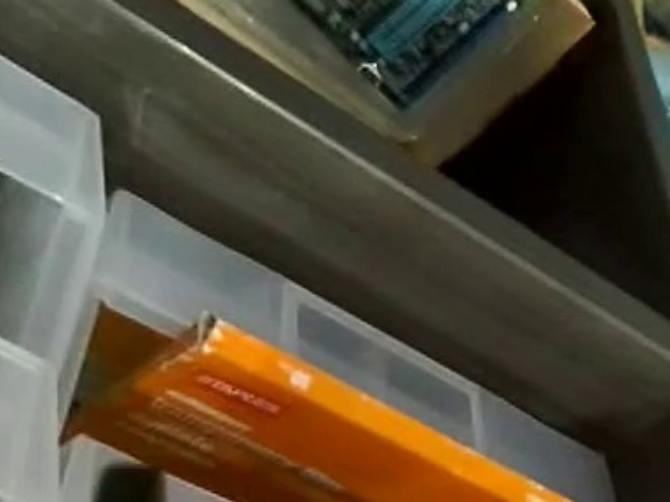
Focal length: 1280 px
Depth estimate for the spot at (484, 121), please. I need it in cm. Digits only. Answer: 76.8
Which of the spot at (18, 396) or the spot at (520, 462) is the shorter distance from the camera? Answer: spot at (18, 396)
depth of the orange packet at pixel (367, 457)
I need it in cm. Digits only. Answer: 49.2
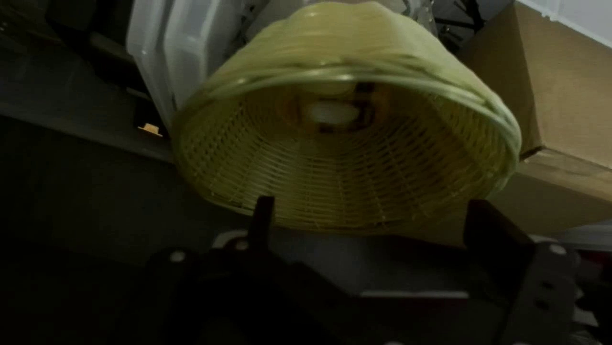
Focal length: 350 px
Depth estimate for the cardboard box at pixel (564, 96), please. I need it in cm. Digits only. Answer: 17.7
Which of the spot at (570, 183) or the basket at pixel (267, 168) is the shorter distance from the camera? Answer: spot at (570, 183)
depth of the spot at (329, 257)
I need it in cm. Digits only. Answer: 37.3
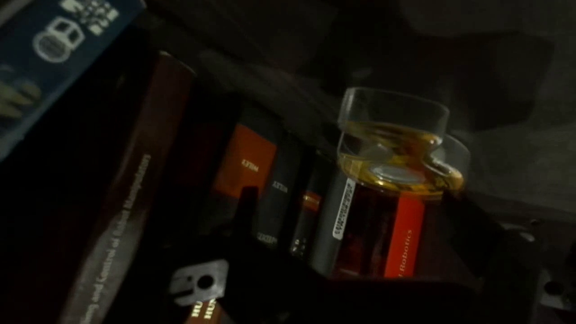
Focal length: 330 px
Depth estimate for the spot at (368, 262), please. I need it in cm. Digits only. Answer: 22.3
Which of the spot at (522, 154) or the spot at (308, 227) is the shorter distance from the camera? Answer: spot at (522, 154)
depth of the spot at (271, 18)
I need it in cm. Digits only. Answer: 11.4
